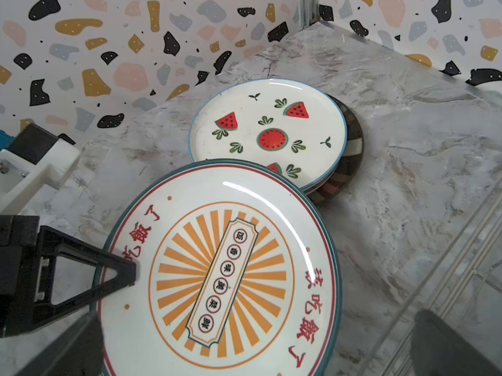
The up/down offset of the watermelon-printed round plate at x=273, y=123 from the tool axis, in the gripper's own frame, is 7.8 cm down.
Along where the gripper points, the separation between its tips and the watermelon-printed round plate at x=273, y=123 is 34.3 cm.
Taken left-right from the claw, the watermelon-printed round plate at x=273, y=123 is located 1.6 cm to the right.
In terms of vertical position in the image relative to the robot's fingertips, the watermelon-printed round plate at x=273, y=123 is further up.
